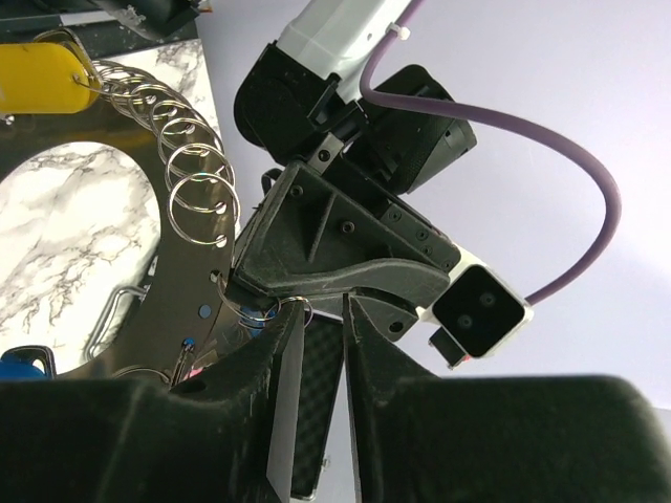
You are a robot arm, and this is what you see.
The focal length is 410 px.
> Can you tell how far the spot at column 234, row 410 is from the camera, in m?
Roughly 0.065 m from the viewpoint.
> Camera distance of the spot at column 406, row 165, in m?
0.267 m or so.
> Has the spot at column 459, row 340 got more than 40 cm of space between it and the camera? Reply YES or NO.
NO
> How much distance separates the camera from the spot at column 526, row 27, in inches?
Roughly 21.4 in from the viewpoint.
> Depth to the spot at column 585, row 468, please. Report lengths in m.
0.030 m or so.
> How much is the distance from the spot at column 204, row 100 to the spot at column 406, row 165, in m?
The distance is about 0.494 m.
